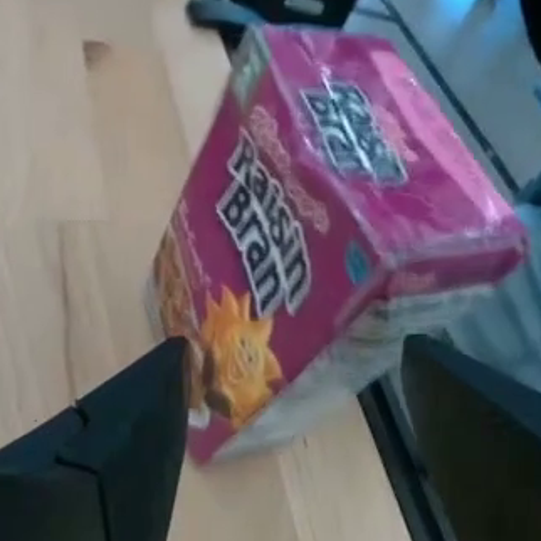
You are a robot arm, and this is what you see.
(1) How wide must the gripper open to fit around the pink cereal box at column 345, row 231?
Solution: 7.5 centimeters
(2) Depth to the pink cereal box at column 345, row 231, please.
Solution: 10.2 centimeters
